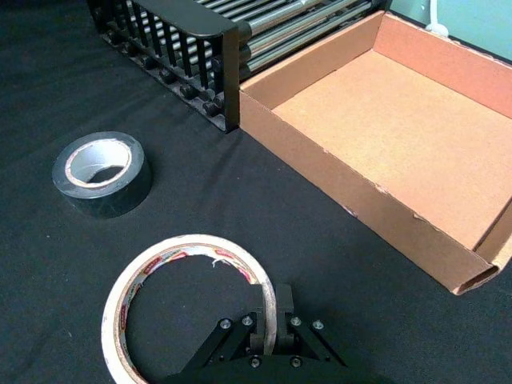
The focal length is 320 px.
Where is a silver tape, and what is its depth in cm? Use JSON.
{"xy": [105, 196], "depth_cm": 19.5}
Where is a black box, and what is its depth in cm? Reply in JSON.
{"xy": [193, 24], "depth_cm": 19.5}
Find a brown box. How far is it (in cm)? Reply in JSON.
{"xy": [400, 136], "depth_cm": 26.6}
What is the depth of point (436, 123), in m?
0.278
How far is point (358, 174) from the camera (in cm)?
19.2
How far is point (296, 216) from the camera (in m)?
0.217
